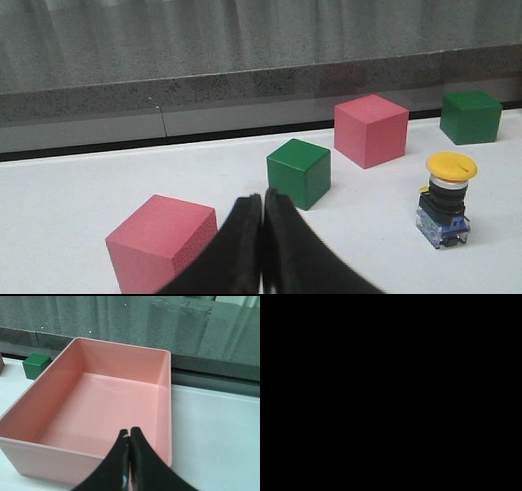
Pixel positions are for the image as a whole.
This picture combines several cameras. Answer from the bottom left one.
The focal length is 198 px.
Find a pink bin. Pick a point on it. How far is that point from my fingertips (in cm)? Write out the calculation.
Where the fingertips would meet: pixel (132, 443), depth ≈ 11.7 cm
Pink bin: pixel (97, 418), depth ≈ 42.3 cm
Forward = object depth - fingertip depth = 42.3 - 11.7 = 30.6 cm
Right of the fingertips ≈ -7.2 cm
Down from the fingertips ≈ 3.0 cm
Total distance = √(forward² + right² + down²) = √(30.6² + (-7.2)² + 3.0²) = 31.6 cm
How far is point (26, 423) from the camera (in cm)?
33.7
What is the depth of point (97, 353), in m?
0.513
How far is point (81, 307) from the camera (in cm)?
72.0
